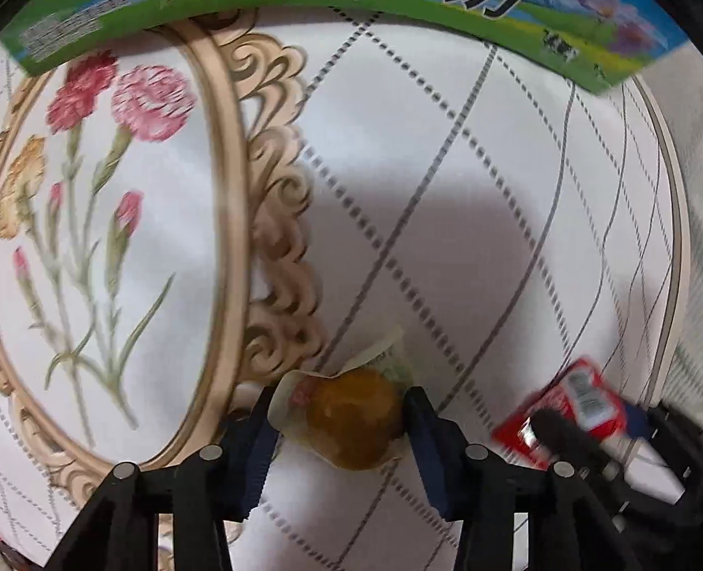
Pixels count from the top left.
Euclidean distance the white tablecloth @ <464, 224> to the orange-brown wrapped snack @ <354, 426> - 3 inches
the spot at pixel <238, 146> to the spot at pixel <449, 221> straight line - 3 inches
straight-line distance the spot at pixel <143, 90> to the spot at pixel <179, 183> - 2 inches
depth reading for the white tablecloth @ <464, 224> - 4 inches
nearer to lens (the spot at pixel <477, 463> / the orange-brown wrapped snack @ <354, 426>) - the spot at pixel <477, 463>
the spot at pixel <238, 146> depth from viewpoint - 3 inches
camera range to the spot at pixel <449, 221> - 4 inches
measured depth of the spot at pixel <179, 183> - 3 inches
